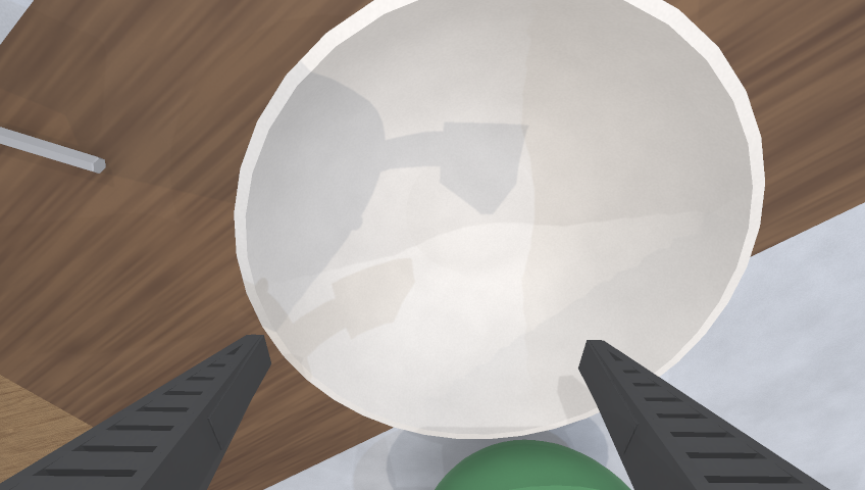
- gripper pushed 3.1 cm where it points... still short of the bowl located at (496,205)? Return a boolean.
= True
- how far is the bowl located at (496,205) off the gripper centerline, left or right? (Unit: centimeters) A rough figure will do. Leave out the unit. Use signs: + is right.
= 3
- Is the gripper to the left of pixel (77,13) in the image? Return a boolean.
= False
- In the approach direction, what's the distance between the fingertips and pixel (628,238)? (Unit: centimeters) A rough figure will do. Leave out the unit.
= 5
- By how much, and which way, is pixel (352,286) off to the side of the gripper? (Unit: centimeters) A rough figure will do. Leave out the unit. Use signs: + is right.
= -3
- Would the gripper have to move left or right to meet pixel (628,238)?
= right
